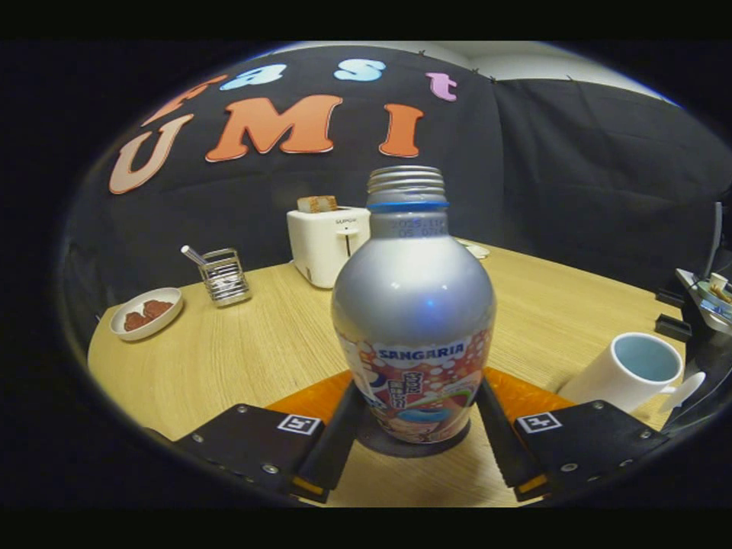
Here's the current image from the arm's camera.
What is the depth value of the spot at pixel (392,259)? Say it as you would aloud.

eight centimetres

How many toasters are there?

One

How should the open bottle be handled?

Hold it firmly around the body and keep it upright, since it has no cap and anything inside could spill.

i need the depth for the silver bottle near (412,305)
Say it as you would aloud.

seven centimetres

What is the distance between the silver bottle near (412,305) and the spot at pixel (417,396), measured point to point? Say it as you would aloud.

five centimetres

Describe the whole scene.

A gripper with two dark jaws is around a metal bottle on a light wooden table. Behind it are a toaster with bread in it, a dish of brown food, a small wire holder and a mug. Dark cloth hangs at the back, with big colorful letters on it.

